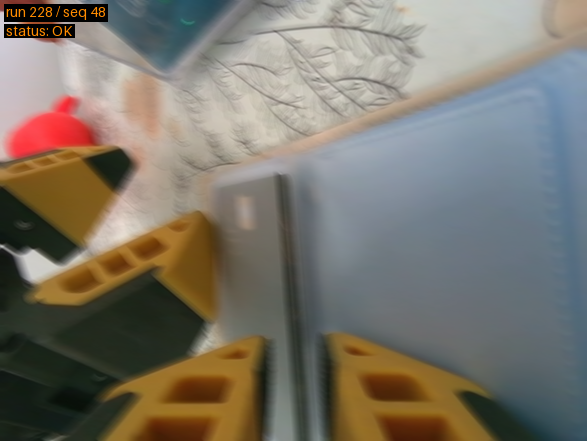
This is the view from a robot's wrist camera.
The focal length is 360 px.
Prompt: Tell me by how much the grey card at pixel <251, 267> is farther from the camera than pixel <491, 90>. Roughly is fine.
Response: 7cm

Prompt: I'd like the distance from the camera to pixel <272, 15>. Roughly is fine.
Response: 11cm

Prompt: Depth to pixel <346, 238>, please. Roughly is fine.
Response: 9cm

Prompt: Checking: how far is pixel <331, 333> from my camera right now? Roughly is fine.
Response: 9cm

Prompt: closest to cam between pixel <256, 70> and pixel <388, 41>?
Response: pixel <388, 41>

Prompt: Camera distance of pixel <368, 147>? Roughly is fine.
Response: 8cm

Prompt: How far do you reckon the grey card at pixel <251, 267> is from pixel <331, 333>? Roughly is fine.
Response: 5cm

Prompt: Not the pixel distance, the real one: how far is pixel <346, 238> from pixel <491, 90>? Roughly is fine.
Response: 4cm

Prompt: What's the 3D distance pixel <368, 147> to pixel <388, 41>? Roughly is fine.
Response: 2cm

